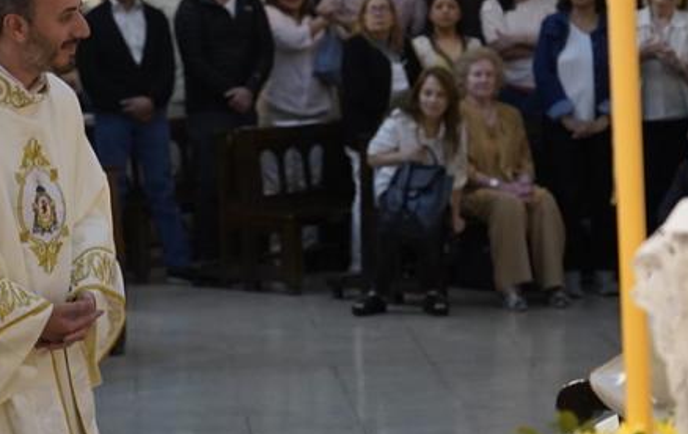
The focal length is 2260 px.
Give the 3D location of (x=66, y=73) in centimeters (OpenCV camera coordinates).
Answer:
(-163, -85, 1327)

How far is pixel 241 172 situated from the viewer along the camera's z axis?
12674mm

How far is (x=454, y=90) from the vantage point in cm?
1157

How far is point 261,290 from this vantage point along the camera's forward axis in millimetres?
12735

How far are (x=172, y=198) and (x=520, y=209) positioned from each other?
2.24 m

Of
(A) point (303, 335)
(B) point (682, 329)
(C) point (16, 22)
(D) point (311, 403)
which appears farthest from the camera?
(A) point (303, 335)

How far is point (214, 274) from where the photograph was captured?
42.4ft

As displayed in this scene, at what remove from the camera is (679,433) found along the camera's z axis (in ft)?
7.71

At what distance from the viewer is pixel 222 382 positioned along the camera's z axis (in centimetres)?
969

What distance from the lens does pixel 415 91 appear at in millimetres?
11644

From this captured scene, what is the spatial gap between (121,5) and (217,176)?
1.16 meters

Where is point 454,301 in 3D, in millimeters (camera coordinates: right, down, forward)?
(595, 452, 12203)

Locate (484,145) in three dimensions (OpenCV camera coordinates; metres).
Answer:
(0.74, -0.38, 11.93)

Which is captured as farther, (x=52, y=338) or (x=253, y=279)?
(x=253, y=279)

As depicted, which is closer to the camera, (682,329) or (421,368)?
(682,329)

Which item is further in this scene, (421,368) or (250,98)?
(250,98)

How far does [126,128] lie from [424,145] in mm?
2115

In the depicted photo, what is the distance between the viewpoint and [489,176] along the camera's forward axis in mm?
11988

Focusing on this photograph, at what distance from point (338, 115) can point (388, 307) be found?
209 cm

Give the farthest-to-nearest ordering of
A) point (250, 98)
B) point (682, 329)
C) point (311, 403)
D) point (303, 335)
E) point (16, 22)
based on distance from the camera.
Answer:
point (250, 98) > point (303, 335) > point (311, 403) > point (16, 22) > point (682, 329)

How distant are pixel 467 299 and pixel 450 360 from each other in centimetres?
209

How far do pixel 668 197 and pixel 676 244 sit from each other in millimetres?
8841

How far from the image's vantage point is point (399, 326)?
11.2m
